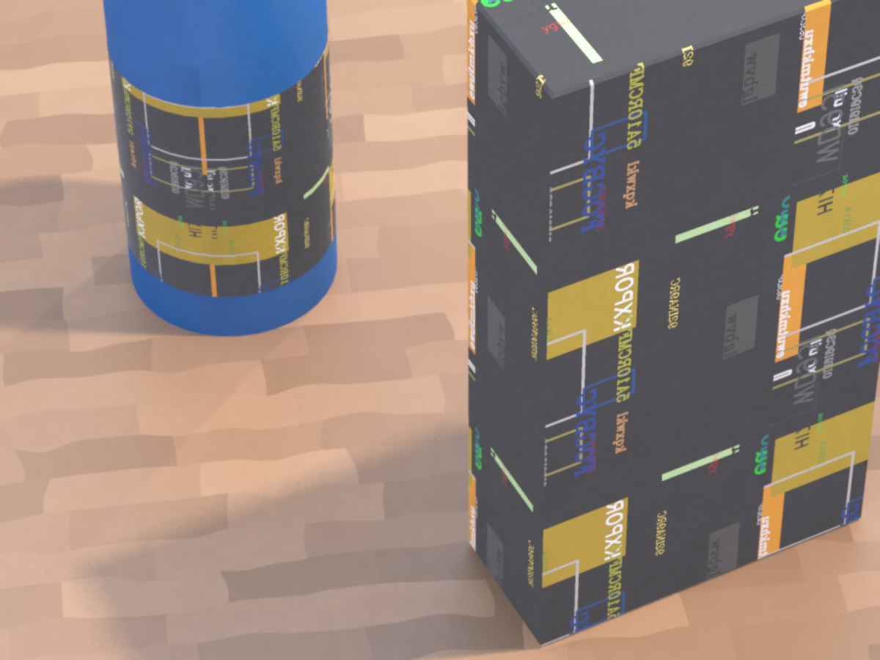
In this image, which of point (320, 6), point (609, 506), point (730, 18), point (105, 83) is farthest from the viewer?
point (105, 83)

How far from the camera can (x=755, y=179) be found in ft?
2.433

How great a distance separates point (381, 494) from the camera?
2.809ft

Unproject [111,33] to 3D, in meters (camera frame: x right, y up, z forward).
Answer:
(-0.084, 0.075, 0.844)

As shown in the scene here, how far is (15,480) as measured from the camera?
2.824 ft

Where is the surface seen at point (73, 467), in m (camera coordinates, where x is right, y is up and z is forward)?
(-0.095, -0.036, 0.864)

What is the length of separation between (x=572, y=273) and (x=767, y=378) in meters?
0.080

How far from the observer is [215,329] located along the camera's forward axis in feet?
2.941

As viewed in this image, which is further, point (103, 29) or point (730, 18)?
point (103, 29)

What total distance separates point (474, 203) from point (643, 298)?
4.5 cm

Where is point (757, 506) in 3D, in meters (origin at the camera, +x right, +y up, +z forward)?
(0.079, -0.044, 0.823)

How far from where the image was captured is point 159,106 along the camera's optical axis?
84.5 centimetres

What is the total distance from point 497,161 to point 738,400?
0.098 meters

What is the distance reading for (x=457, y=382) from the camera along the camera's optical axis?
2.903 feet

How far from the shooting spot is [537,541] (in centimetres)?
79.5

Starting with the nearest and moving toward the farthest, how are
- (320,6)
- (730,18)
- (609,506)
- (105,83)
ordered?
(730,18) < (609,506) < (320,6) < (105,83)

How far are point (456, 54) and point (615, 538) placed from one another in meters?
0.224

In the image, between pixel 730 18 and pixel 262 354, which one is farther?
pixel 262 354

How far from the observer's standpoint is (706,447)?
0.798m

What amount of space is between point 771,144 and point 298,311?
20.2 cm

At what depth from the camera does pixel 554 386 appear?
29.74 inches

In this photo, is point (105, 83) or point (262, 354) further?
point (105, 83)

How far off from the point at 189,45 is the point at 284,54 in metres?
0.024
